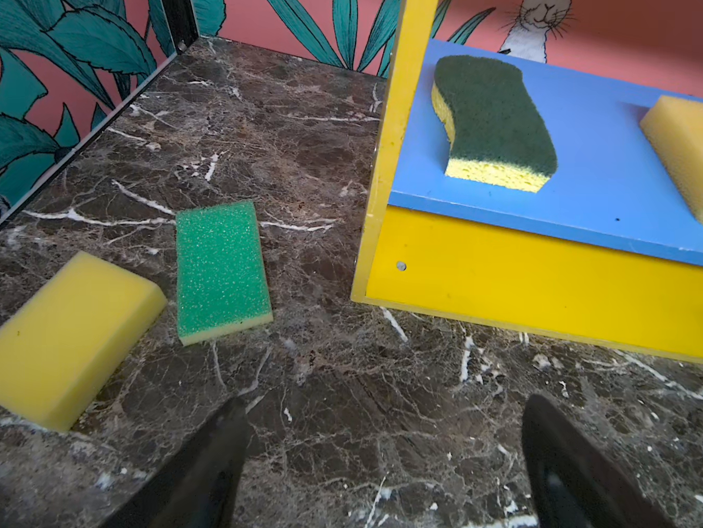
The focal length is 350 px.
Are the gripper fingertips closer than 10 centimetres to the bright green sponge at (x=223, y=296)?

No

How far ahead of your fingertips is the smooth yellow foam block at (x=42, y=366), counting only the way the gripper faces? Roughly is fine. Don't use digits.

Ten centimetres

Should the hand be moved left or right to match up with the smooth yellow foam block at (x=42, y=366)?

Left

